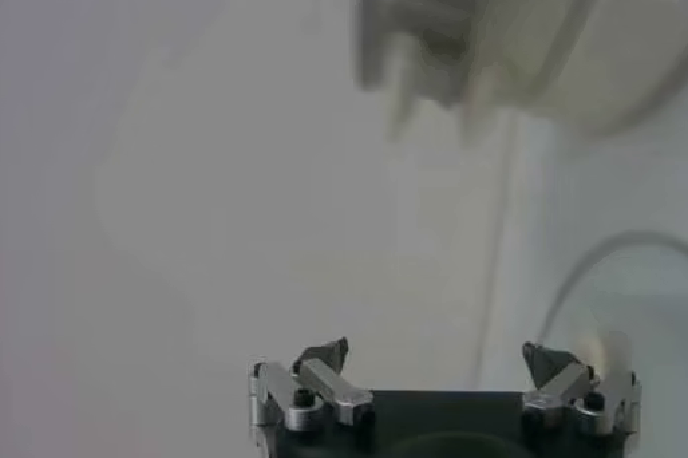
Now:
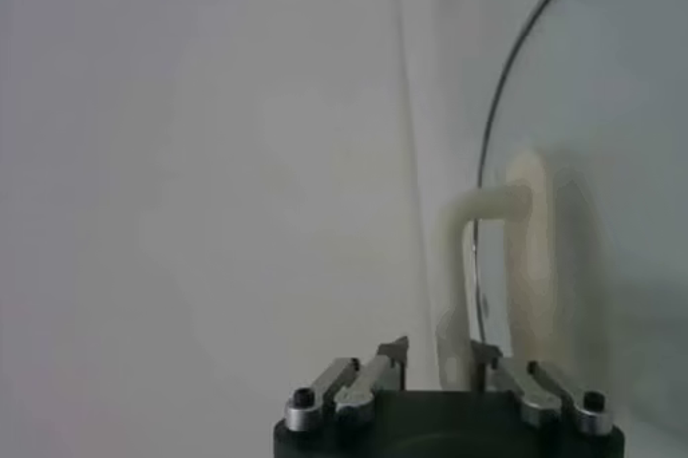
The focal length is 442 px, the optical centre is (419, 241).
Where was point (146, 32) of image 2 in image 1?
[309, 93]
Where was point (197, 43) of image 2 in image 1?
[344, 108]
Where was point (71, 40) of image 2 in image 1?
[254, 91]
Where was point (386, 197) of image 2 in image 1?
[464, 260]
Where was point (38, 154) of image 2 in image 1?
[213, 174]
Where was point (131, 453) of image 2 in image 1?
[228, 418]
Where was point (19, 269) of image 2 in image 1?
[182, 259]
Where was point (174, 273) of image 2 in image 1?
[289, 287]
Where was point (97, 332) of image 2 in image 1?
[224, 319]
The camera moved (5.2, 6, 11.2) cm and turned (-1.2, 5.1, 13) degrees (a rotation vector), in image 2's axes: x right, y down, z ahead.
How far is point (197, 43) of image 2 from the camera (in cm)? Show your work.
Match in image 1: (344, 108)
Lens distortion: small
Without the rotation = (344, 108) rotated by (1.2, -5.1, -13) degrees = (272, 120)
Shift in y = 120 - 43 = 77 px
Pixels from centre = 120 - 241 = -121 px
Depth = (focal length * move down - pixels from centre * move ahead) / shift = (442 * 6 - (-121) * 11.2) / 77 = (2652 - (-1355.2)) / 77 = 4007.2 / 77 = 52.0 cm
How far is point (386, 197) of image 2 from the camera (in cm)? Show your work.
Match in image 1: (464, 260)
Lens distortion: small
Without the rotation = (464, 260) rotated by (1.2, -5.1, -13) degrees = (427, 245)
Shift in y = 245 - 197 = 48 px
Pixels from centre = 245 - 241 = 4 px
Depth = (focal length * move down - pixels from centre * move ahead) / shift = (442 * 6 - 4 * 11.2) / 48 = (2652 - 44.8) / 48 = 2607.2 / 48 = 54.3 cm
